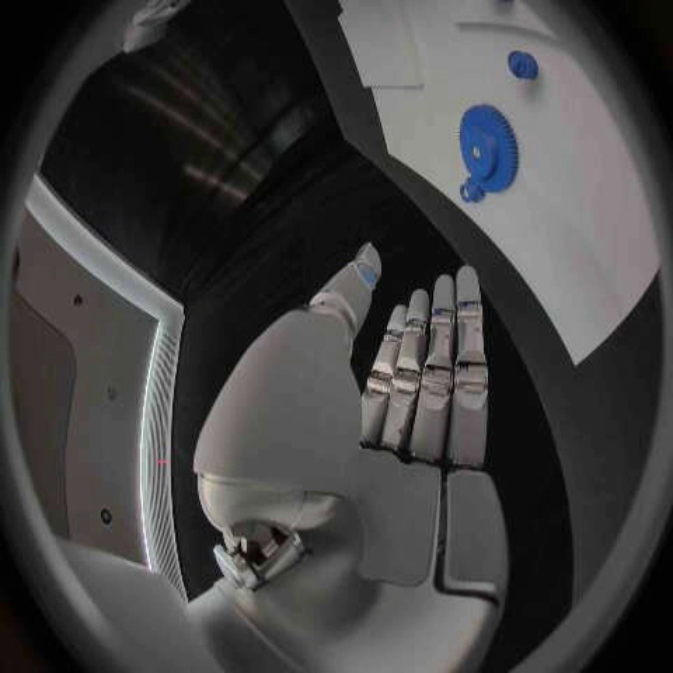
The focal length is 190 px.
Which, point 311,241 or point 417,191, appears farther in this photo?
point 311,241

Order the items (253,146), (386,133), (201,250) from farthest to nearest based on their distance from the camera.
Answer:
(201,250), (253,146), (386,133)

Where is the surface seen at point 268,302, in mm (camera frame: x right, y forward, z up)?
(-384, 977, 151)

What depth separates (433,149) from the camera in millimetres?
170

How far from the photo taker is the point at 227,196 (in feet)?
3.48

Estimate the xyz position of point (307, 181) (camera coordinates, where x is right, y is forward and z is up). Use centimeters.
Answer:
(-23.7, 122.6, 93.2)

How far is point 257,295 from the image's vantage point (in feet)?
3.40

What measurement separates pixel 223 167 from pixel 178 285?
94.4 cm

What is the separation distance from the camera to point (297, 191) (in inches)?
48.63

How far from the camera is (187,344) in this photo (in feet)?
4.12

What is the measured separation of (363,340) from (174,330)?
163.0cm

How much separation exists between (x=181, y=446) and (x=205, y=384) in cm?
42.5

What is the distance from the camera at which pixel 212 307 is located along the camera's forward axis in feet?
4.05

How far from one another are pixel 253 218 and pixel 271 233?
26.5cm

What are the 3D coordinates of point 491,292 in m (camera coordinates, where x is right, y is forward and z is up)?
(0.207, 0.206, 0.049)

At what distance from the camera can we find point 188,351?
1213mm

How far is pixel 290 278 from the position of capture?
96.0 centimetres

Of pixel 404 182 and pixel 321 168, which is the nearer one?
pixel 404 182

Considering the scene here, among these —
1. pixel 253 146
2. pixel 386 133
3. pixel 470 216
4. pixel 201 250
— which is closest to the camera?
pixel 470 216

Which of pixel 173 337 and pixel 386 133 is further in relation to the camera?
pixel 173 337

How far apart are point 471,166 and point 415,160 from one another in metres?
0.15

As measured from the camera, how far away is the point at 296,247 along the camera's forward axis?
3.362ft

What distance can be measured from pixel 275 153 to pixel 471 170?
134.8cm
